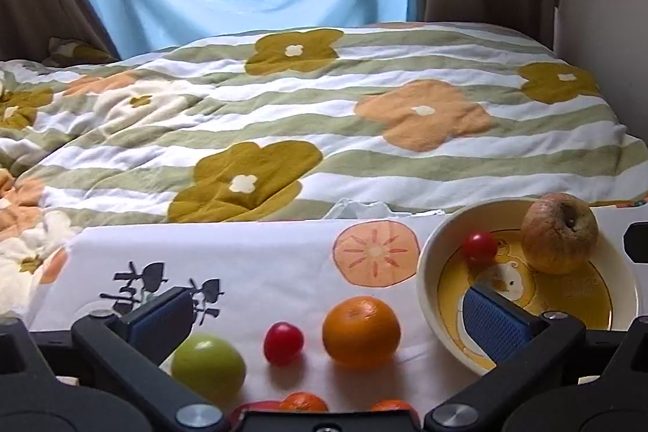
<question>Which side edge of the image, right or left, would the green apple seen at column 210, row 366 reach first if pushed sideways along the shortest route out?
A) left B) right</question>
<answer>A</answer>
<question>In a horizontally flipped, selfie-style version of this photo, is the green apple seen at column 210, row 366 on the right or left?
A) left B) right</question>
<answer>B</answer>
